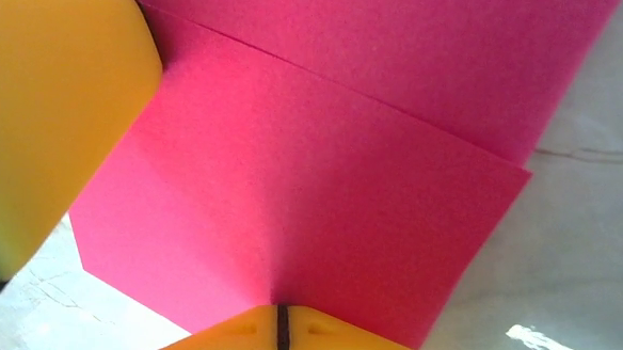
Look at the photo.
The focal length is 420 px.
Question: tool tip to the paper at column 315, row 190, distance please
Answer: Looks like 4.0 centimeters.

